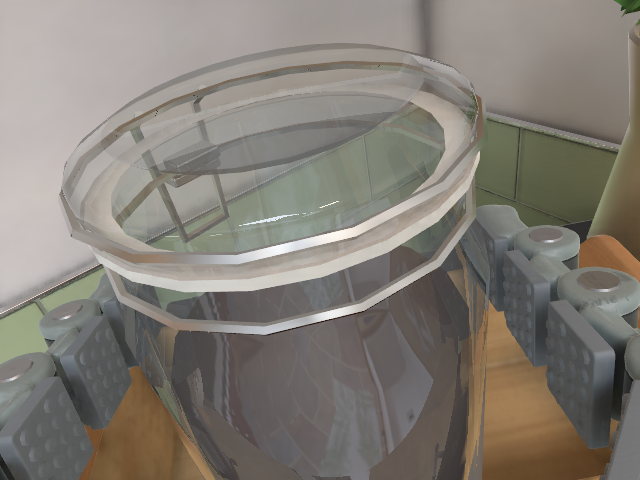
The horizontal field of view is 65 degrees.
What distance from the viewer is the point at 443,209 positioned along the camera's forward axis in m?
0.09

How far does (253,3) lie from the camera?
0.49 meters

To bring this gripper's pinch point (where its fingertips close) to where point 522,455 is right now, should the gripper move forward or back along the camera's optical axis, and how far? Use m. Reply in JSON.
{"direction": "forward", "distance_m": 0.148}

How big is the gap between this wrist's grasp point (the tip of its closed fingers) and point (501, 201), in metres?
0.57

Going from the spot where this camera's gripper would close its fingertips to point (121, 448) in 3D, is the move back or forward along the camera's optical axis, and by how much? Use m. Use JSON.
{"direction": "forward", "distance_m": 0.134}

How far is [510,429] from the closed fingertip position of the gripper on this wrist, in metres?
0.23

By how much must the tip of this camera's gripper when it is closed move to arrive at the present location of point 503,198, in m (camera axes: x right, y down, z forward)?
(0.244, -0.066, 0.505)

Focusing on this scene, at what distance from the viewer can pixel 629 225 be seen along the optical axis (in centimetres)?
30.1

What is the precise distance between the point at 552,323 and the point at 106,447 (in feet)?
0.84

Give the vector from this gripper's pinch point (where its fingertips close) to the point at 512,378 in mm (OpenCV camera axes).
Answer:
(135, 83, 192)

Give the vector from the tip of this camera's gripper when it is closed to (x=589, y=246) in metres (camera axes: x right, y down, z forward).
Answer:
(0.155, -0.008, 0.132)

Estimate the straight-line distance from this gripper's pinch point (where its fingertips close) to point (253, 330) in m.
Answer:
0.06

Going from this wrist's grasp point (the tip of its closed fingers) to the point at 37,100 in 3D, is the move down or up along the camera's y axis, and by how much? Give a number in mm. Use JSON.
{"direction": "up", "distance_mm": 127}

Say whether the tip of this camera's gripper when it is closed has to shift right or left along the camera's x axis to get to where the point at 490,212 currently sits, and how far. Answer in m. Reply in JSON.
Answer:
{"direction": "right", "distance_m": 0.051}

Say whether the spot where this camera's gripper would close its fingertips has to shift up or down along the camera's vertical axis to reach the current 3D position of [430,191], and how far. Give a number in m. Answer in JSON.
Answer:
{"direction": "up", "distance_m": 0.020}

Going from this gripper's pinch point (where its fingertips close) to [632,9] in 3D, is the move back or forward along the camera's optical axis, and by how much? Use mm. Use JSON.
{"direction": "forward", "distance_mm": 83}

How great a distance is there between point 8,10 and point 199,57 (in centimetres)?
15.7

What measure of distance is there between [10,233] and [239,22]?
0.944 feet

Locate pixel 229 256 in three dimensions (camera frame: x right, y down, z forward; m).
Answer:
(-0.014, 0.003, 0.078)

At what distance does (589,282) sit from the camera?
10.0cm
